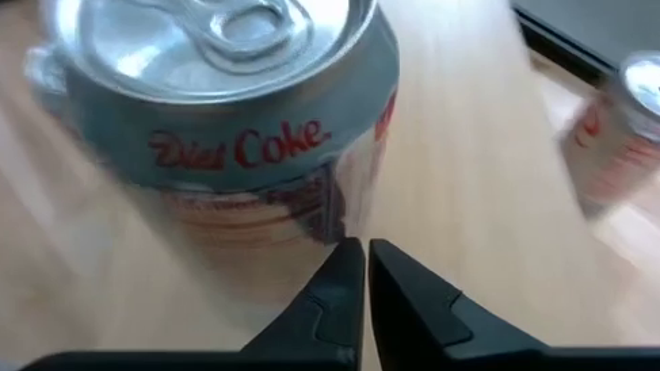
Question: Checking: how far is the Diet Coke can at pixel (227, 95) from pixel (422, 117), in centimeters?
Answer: Best guess: 14.8 centimeters.

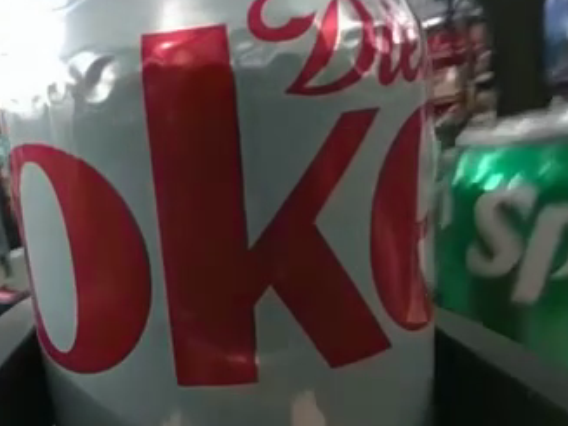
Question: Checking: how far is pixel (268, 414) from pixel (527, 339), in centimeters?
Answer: Best guess: 17.8 centimeters.

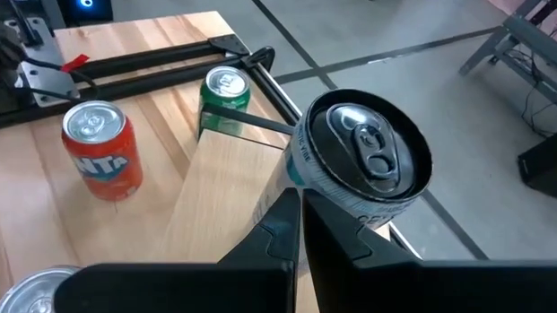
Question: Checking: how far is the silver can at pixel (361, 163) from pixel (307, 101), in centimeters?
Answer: Best guess: 173.4 centimeters.

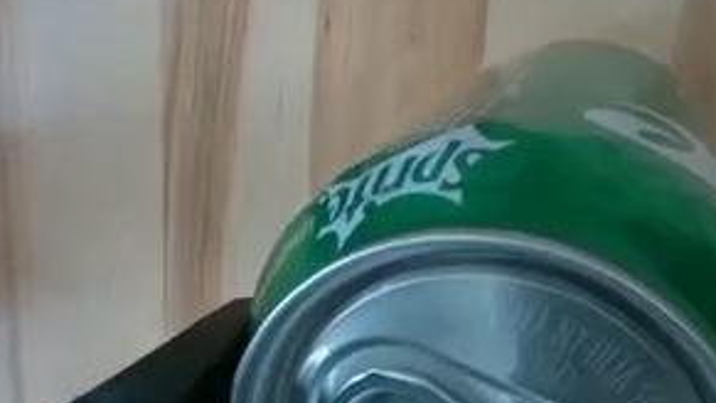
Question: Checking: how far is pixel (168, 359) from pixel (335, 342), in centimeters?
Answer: Best guess: 1.9 centimeters.

